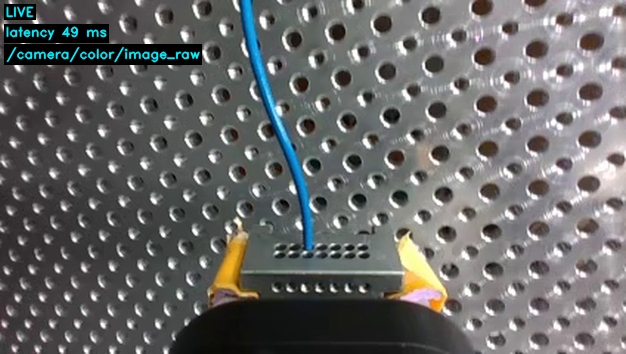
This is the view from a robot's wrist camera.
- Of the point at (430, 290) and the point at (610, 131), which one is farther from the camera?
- the point at (610, 131)
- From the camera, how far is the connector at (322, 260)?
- 12.3 centimetres
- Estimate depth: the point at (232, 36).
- 20.7 centimetres
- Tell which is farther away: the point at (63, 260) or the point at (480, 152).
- the point at (63, 260)
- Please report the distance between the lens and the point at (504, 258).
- 21.1 centimetres
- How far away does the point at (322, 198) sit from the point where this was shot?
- 22.6 centimetres
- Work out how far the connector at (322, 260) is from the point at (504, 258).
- 12.5 centimetres
